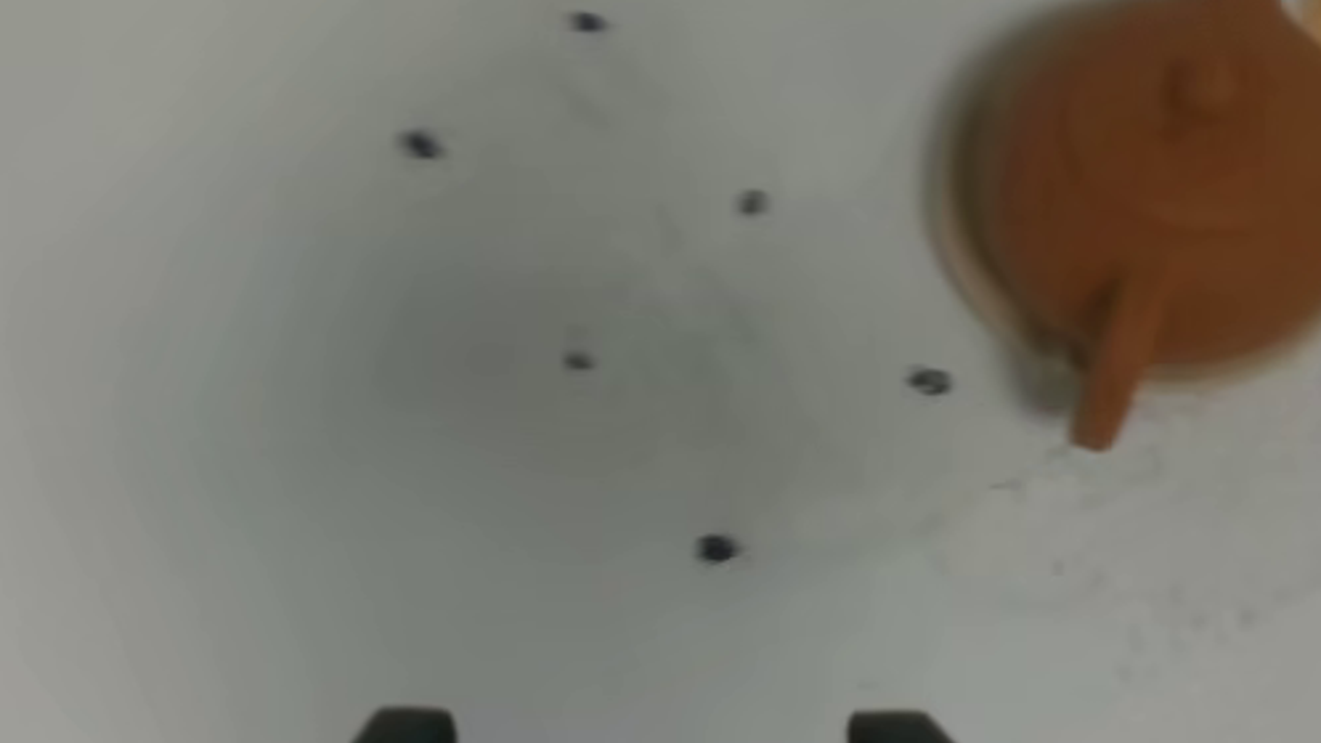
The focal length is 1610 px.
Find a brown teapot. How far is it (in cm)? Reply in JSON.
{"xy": [1176, 165], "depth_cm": 34.3}
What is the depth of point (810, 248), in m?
0.409
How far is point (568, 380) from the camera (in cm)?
40.6
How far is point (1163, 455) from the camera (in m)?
0.383
